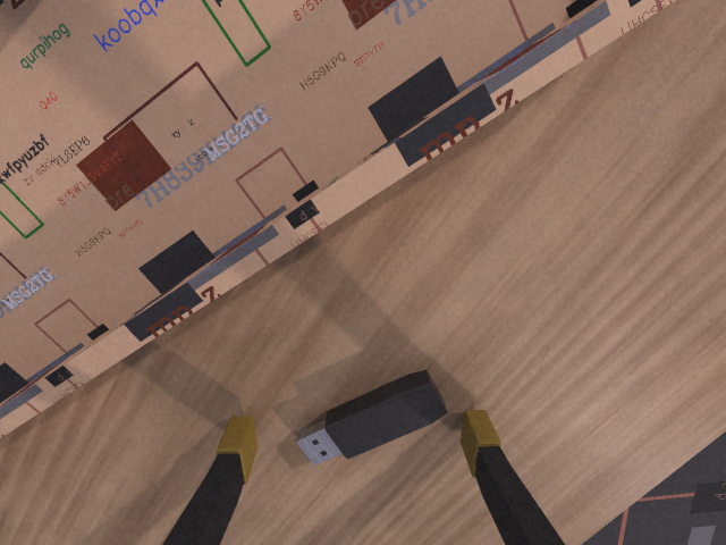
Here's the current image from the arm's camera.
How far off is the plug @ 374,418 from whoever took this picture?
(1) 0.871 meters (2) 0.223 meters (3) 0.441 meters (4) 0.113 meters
(4) 0.113 meters
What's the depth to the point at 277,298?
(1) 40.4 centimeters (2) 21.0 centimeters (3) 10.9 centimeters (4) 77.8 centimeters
(3) 10.9 centimeters
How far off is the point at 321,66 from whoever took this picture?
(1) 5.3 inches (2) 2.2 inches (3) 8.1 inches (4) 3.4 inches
(4) 3.4 inches
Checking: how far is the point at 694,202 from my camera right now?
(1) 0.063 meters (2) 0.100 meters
(2) 0.100 meters
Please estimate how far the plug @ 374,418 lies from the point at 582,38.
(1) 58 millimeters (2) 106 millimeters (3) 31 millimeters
(2) 106 millimeters
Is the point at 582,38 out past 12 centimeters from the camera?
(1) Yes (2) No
(2) No
